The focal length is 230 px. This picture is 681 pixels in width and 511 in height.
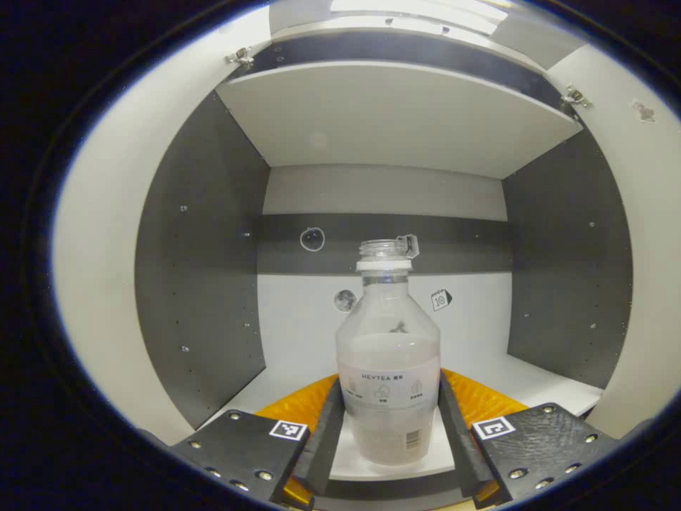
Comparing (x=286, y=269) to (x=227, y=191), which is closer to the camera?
(x=227, y=191)

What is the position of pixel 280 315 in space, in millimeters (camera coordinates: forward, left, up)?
(366, 105, -114)

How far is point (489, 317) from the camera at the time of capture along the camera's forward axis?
35.3cm

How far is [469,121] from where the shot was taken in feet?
0.763

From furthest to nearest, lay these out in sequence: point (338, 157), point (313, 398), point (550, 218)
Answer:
1. point (338, 157)
2. point (550, 218)
3. point (313, 398)

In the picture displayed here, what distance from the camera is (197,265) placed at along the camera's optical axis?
0.216 metres

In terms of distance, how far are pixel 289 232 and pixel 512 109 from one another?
0.413m

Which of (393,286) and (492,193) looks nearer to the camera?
(393,286)

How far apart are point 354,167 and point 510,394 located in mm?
516

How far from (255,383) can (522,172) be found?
65.2 centimetres

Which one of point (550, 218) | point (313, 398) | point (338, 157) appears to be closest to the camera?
point (313, 398)

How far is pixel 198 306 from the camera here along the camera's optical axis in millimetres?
212

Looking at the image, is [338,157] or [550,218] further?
[338,157]

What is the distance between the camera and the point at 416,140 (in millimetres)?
310

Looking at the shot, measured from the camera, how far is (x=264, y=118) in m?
0.264

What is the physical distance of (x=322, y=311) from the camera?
1.196ft

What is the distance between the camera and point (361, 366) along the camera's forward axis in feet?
0.326

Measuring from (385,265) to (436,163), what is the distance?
1.198 feet

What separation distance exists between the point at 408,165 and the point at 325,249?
240 mm

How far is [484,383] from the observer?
261 millimetres

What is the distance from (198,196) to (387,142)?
0.961ft

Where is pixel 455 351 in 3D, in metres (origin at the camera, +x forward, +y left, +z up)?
(0.346, -0.206, -0.206)

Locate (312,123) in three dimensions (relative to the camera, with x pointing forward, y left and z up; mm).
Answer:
(284, 52, 220)
